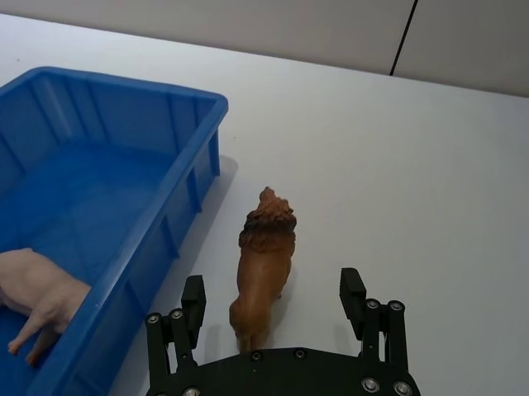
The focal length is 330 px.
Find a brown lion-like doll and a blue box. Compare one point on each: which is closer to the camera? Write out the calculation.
Brown lion-like doll: at (262, 262), depth ≈ 18.2 cm
Blue box: at (122, 82), depth ≈ 27.5 cm
Depths: 18.2 < 27.5
Closer to the camera: brown lion-like doll
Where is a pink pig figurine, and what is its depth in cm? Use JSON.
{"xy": [37, 300], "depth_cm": 17.7}
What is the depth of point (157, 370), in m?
0.125
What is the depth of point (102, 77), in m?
0.278
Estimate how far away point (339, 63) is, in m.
0.478
